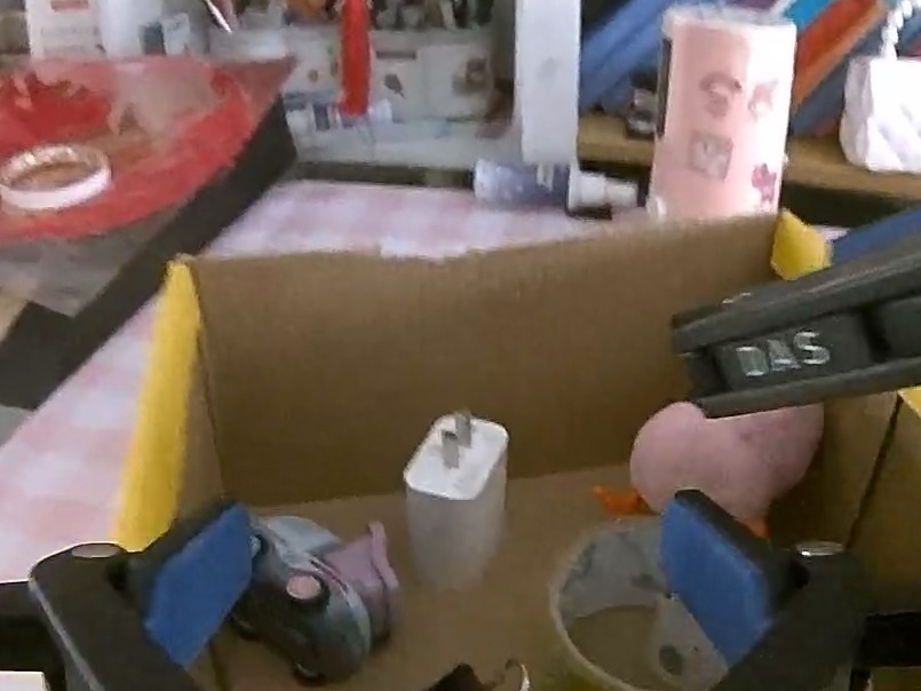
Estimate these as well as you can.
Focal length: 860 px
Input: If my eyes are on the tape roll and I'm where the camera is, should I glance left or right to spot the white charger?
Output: left
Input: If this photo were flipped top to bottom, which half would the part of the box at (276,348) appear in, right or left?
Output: left
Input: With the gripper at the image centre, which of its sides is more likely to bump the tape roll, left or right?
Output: right
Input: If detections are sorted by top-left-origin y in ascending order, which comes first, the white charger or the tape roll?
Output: the white charger
